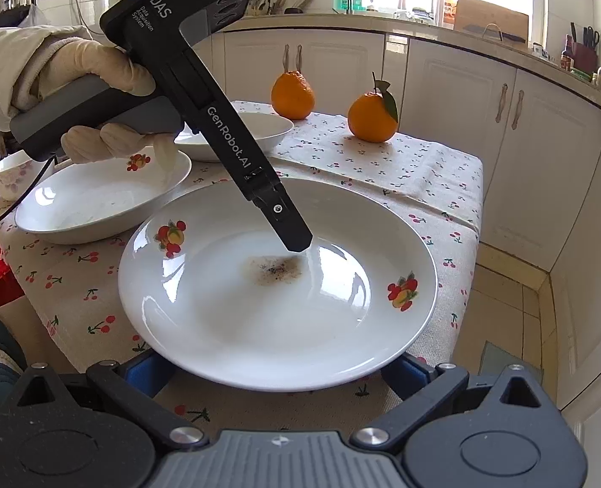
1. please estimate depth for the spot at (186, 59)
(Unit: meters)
0.127 m
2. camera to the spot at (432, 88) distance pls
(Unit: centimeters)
93.5 cm
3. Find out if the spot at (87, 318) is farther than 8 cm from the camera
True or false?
true
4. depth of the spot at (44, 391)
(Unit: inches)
2.3 in
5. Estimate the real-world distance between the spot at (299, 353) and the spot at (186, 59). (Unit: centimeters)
15.1 cm
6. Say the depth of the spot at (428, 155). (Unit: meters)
0.449 m
